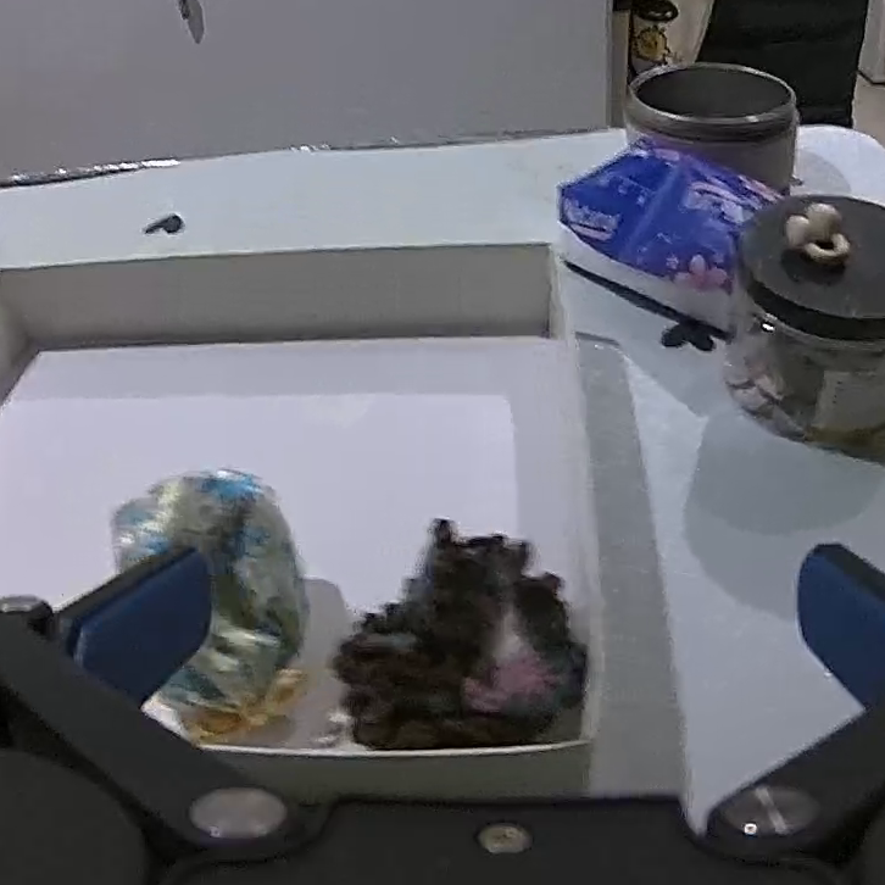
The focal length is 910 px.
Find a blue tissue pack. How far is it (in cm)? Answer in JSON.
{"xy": [651, 222], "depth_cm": 48.1}
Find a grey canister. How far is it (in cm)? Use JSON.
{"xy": [733, 117], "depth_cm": 58.9}
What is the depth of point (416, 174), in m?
0.633
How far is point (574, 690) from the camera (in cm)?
27.0
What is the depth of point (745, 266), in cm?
39.4
